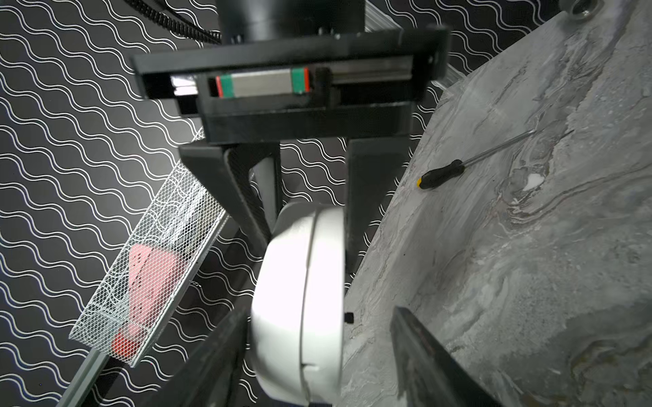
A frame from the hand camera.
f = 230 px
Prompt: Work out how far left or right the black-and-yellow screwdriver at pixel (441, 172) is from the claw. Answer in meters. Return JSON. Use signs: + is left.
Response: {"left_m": -0.206}

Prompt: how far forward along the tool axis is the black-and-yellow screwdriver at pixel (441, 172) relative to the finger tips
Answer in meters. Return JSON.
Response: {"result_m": 0.299}

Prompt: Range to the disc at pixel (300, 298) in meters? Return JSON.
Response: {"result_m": 0.092}

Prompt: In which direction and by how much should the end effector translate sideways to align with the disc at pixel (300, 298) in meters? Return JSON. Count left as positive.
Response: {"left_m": 0.008}

